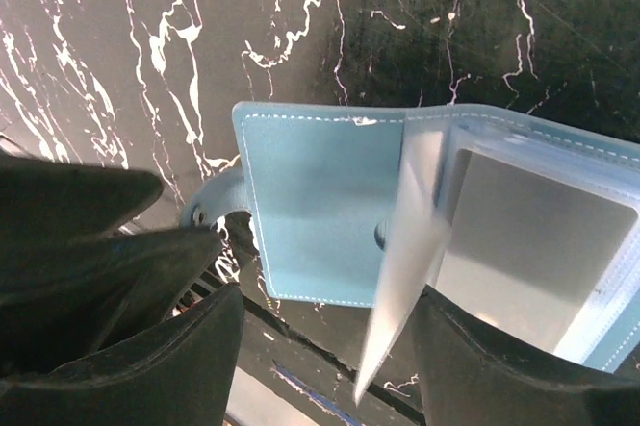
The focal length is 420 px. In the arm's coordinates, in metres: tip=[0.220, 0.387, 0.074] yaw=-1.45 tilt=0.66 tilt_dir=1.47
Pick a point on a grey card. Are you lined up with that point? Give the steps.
Grey card: at (537, 250)
Where the gripper would land if lowered vertically: (373, 238)
Error right in the image ~ 0.057 m
Error up in the image ~ 0.018 m (measured in the arm's xy plane; from this camera angle, the point appears below the landing spot)
Image right, in the arm's axes = (cos(yaw), sin(yaw)) = (cos(-1.45), sin(-1.45)) = (0.121, -0.993)
Image up, in the arm's axes = (-sin(yaw), cos(yaw)) = (0.993, 0.121)
Move = error right * image right + error up * image up = 0.057 * (0.121, -0.993) + 0.018 * (0.993, 0.121) = (0.025, -0.054) m
New position = tip + move = (0.220, 0.387) + (0.025, -0.054) = (0.245, 0.333) m
Distance to move = sqrt(0.025**2 + (-0.054)**2) = 0.060 m
Lined up (within 0.02 m)? 0.060 >= 0.02, so no
